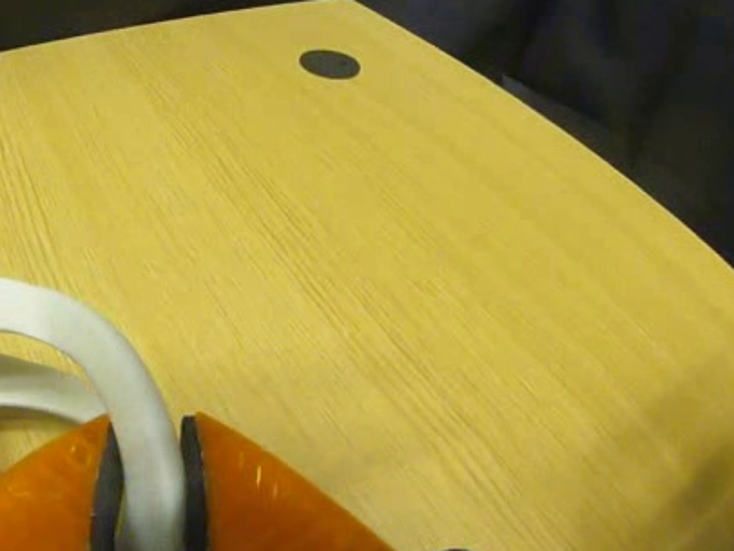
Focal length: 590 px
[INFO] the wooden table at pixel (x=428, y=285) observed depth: 323 mm.
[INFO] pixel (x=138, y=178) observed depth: 318 mm.
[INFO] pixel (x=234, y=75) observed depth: 411 mm.
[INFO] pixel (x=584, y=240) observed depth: 384 mm.
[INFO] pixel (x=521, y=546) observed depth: 237 mm.
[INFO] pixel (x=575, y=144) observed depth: 464 mm.
